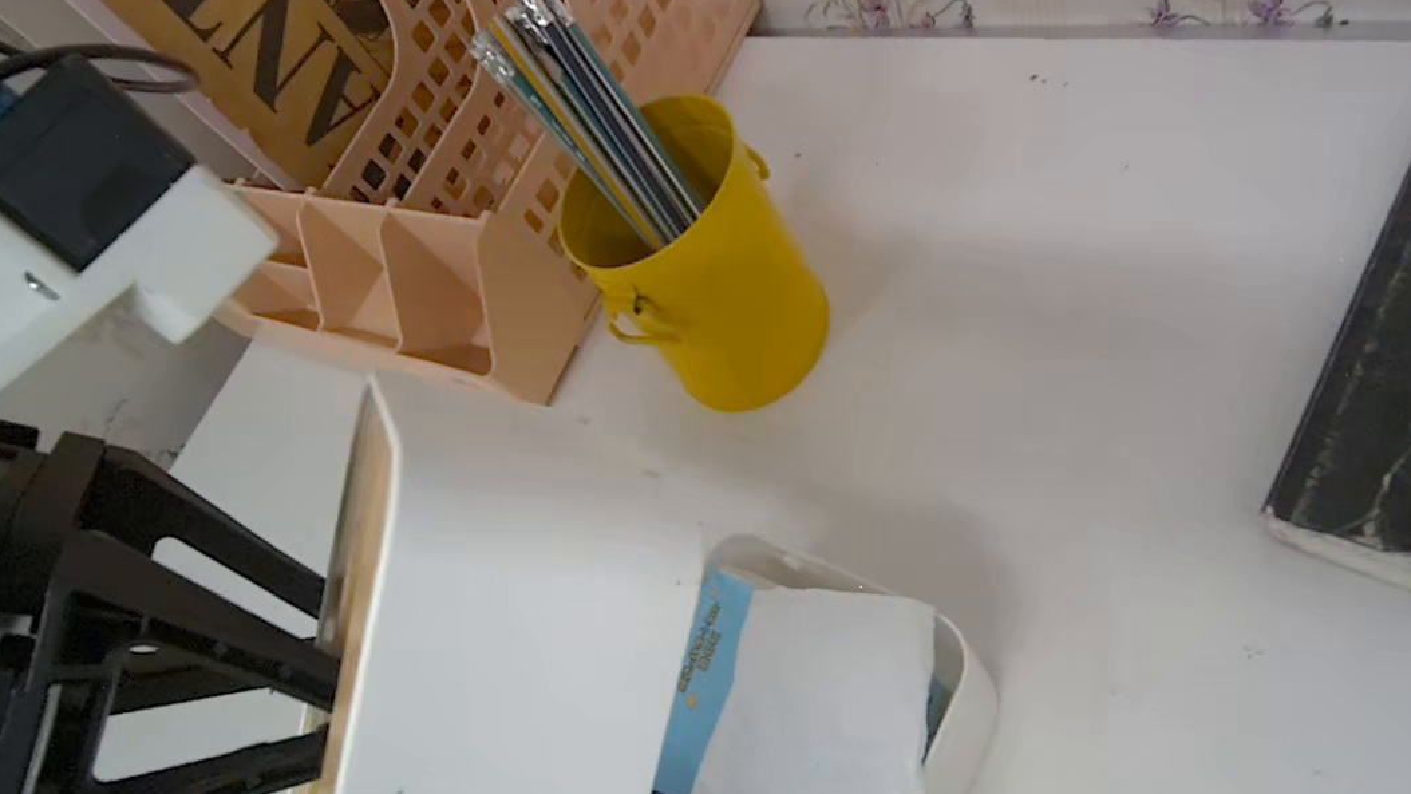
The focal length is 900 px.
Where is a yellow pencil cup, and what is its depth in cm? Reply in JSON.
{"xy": [723, 300], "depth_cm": 42.0}
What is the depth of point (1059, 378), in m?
0.42
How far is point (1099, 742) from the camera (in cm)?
35.0
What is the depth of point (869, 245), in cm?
49.8
